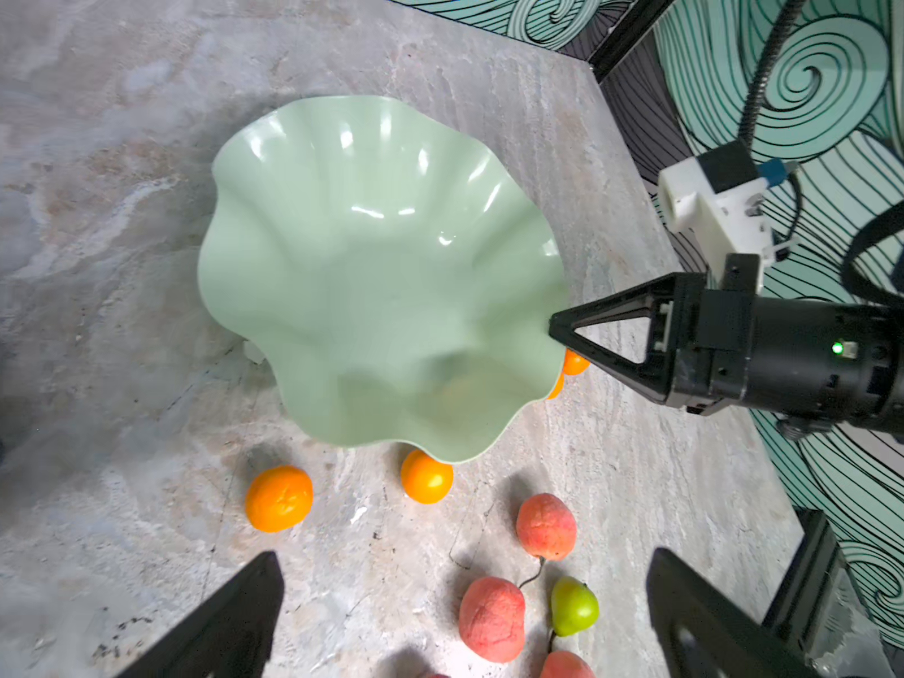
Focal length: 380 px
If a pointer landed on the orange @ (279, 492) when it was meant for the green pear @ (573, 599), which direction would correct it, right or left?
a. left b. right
b.
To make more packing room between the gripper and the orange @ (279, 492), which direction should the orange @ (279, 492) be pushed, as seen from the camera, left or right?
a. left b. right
a.
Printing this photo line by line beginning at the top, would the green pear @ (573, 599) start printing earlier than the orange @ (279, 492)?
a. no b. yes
a.
